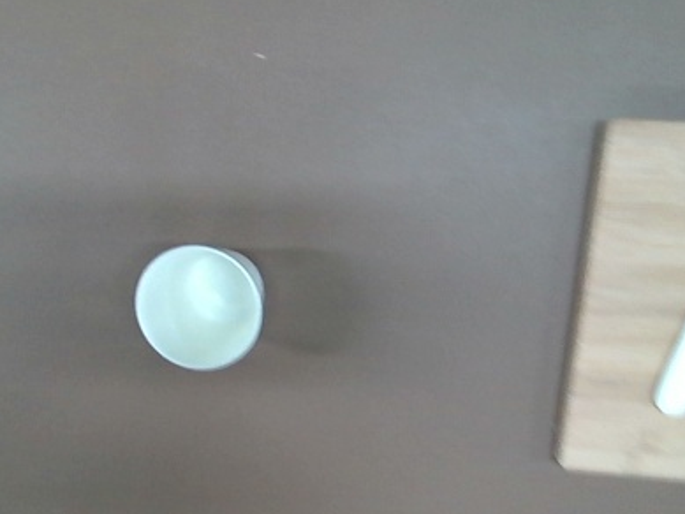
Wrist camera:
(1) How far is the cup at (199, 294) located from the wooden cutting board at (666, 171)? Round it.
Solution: About 0.32 m.
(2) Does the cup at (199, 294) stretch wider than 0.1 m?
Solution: No.
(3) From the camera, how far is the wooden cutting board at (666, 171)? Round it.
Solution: About 0.43 m.
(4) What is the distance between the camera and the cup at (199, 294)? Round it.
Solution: About 0.47 m.
